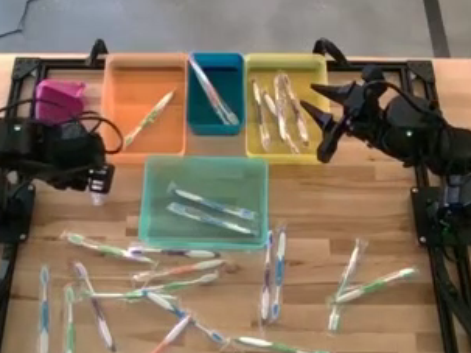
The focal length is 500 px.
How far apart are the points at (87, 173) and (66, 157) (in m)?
0.12
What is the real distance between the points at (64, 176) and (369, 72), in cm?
55.7
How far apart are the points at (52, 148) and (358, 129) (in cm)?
48.2
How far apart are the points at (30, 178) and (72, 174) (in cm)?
8.7
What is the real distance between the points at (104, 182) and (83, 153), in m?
0.12
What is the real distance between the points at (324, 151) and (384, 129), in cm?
10.4
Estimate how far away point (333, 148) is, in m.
0.82
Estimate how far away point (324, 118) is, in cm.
84.2
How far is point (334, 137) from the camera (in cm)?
81.8
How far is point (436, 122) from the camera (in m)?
0.73
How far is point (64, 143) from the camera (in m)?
0.78
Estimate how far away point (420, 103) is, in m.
0.74
